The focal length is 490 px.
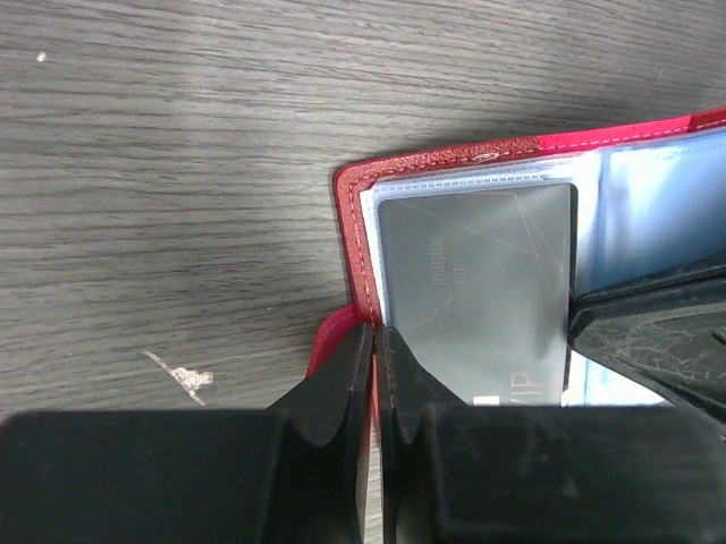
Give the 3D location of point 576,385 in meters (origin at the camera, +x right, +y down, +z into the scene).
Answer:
(0.072, 0.038, 0.162)

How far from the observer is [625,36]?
0.519 ft

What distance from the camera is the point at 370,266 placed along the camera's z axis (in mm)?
142

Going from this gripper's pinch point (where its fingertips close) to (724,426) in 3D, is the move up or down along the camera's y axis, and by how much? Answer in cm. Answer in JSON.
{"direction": "down", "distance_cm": 2.4}

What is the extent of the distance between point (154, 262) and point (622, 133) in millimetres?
133

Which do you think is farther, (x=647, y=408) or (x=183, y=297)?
(x=183, y=297)

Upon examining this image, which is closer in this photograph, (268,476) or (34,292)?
(268,476)

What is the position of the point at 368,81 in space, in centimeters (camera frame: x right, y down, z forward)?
(0.1, -5.0, 12.8)

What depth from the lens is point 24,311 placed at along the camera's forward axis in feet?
0.373

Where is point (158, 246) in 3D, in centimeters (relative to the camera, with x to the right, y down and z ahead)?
(-5.0, -0.6, 12.1)

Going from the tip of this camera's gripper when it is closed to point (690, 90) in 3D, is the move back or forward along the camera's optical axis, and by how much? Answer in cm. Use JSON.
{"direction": "forward", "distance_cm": 3.0}

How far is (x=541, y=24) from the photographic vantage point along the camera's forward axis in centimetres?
14.4

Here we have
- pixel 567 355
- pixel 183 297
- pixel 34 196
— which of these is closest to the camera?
pixel 34 196

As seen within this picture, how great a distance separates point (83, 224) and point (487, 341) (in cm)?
11.6

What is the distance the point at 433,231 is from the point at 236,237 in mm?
55

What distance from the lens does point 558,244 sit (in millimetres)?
144

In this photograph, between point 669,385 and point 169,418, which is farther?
point 669,385

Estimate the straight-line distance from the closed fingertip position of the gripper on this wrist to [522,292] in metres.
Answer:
0.048

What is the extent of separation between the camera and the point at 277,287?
137mm

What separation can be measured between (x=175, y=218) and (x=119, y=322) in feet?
0.097

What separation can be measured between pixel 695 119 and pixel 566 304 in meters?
0.066

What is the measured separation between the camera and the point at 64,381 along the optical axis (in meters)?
0.122

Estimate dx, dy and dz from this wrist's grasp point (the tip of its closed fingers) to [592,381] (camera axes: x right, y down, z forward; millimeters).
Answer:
(75, 18, 11)

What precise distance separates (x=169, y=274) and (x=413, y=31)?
89 millimetres

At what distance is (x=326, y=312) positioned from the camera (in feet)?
0.480

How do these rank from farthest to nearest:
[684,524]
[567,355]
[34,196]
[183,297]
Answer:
[567,355] → [183,297] → [34,196] → [684,524]

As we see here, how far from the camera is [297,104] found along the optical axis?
12.3 cm
